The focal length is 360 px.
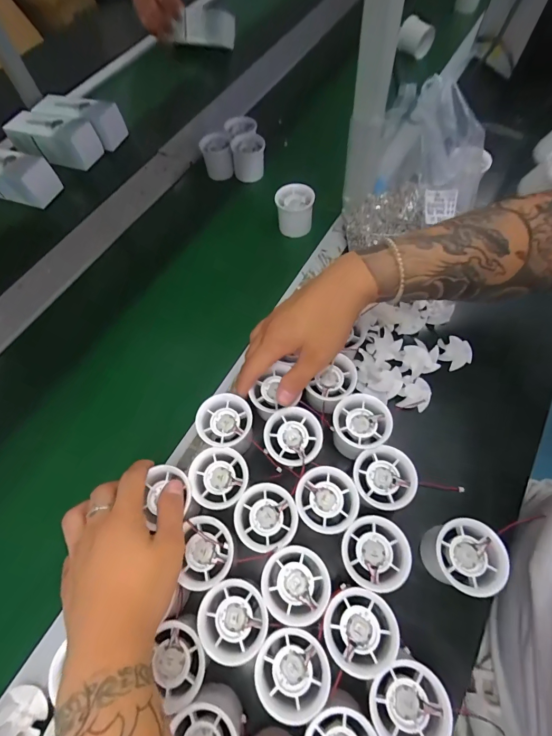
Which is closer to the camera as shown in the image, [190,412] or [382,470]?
[382,470]

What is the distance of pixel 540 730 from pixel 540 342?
426 mm

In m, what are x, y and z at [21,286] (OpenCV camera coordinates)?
(-0.385, -0.123, 0.527)

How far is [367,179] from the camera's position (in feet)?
1.757

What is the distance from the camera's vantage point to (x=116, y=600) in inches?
9.63

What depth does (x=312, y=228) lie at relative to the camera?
551 mm

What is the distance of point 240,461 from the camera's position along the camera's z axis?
1.148 feet

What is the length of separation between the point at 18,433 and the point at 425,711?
2.338 ft

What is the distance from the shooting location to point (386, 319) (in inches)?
17.49

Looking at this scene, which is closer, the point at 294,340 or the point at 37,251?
the point at 294,340

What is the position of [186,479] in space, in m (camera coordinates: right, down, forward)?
(-0.087, 0.107, 0.341)

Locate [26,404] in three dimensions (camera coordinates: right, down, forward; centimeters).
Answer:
(-46.9, 6.8, 66.0)

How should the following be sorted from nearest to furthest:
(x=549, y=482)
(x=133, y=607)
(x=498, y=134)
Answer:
(x=133, y=607), (x=549, y=482), (x=498, y=134)

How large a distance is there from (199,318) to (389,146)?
423mm

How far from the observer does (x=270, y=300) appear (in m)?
0.640

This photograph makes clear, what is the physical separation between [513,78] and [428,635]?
3.133 feet

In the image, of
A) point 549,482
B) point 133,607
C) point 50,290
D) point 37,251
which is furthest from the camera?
point 37,251

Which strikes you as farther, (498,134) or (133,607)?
(498,134)

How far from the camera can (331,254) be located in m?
0.516

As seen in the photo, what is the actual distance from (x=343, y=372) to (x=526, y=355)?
0.317 meters

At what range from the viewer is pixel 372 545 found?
1.047ft

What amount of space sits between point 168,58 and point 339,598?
1.114 m

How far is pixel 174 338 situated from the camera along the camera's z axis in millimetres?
711
